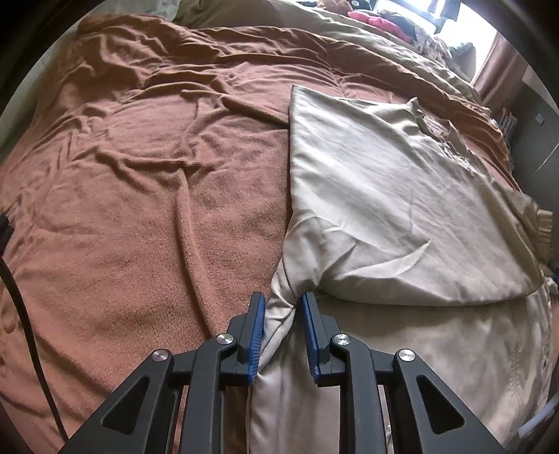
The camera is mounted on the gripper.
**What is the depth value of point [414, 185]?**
The range from the camera to point [414, 185] is 200 mm.

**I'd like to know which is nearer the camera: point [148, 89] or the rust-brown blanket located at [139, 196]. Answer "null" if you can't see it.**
Weighing point [148, 89] against the rust-brown blanket located at [139, 196] for camera distance, the nearer is the rust-brown blanket located at [139, 196].

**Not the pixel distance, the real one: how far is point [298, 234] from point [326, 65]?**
The distance from point [298, 234] to point [326, 65] is 509 mm.

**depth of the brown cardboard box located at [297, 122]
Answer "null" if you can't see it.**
null

